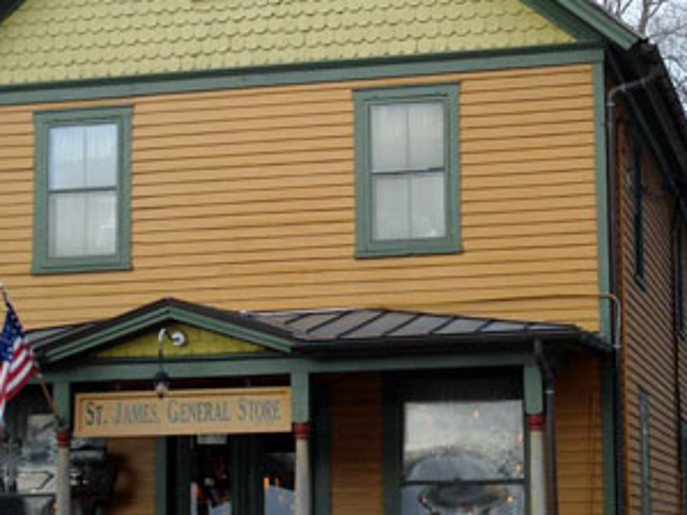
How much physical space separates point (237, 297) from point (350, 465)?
6.47ft

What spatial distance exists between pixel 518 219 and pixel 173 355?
3.49m

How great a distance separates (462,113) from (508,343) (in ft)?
9.85

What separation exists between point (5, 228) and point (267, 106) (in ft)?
9.76

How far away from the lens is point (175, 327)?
14040mm

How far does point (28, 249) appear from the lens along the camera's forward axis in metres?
16.3

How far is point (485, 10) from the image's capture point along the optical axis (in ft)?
50.7

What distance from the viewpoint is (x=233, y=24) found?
52.9 ft

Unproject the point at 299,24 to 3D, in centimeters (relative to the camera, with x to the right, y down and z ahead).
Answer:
(-43, -231, 1596)

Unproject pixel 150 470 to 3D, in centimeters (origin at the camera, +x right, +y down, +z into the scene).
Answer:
(-188, 207, 1567)

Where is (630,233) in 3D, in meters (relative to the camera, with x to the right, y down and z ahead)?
(2.91, -0.24, 16.23)

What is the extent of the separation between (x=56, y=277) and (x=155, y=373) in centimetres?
258

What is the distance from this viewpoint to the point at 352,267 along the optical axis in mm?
15407

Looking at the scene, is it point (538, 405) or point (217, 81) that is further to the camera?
point (217, 81)

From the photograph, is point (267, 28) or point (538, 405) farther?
point (267, 28)

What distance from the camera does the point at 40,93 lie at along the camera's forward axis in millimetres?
16460

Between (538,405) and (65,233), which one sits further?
(65,233)

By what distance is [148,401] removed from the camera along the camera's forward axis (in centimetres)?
1398

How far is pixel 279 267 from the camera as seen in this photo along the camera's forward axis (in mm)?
15615

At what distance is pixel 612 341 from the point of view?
14446 mm

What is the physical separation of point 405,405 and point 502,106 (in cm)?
298
